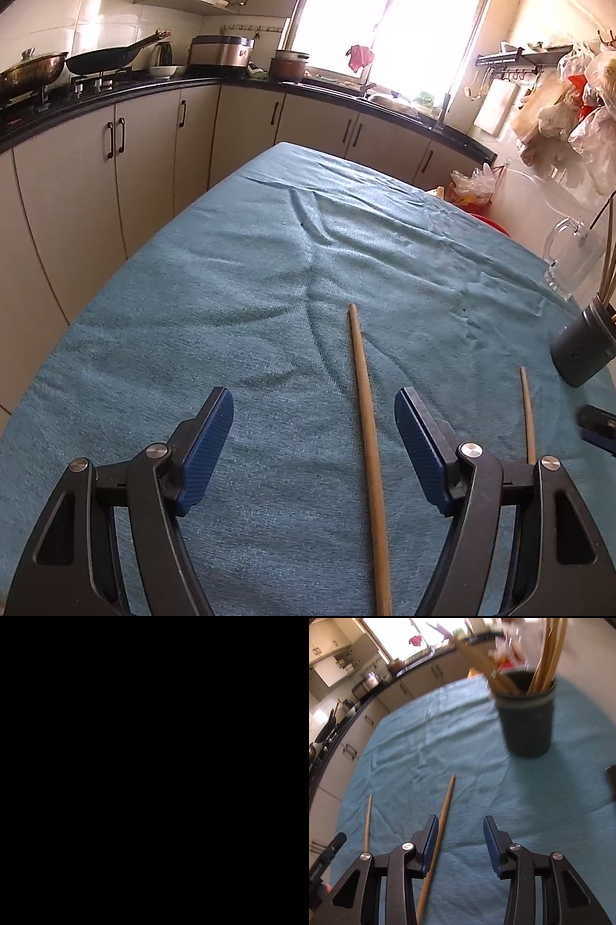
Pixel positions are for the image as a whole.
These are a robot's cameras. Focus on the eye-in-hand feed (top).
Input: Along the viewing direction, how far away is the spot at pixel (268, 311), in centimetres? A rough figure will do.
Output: It's about 20 centimetres away.
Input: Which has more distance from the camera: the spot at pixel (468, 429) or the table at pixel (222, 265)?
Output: The table at pixel (222, 265) is more distant.
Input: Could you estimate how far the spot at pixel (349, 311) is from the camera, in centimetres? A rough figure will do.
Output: Roughly 22 centimetres from the viewpoint.
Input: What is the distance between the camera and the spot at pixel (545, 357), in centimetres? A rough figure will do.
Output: About 26 centimetres.
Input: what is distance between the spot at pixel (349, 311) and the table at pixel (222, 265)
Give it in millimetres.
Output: roughly 105 millimetres
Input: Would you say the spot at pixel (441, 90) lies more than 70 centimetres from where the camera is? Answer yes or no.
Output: Yes.
